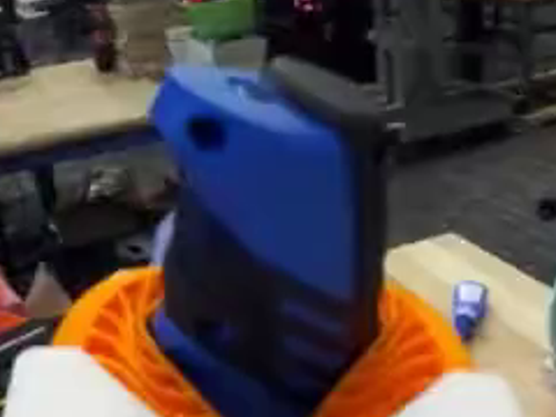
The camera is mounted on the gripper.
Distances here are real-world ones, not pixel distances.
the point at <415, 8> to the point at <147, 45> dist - 2.07m.
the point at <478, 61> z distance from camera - 4.71m.
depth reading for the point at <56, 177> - 2.15m.
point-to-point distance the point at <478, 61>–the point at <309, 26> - 0.95m.
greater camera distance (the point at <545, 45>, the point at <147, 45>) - The point at <545, 45>.
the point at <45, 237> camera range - 1.92m.
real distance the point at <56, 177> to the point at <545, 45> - 3.81m.
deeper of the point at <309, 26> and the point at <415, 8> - The point at <309, 26>.
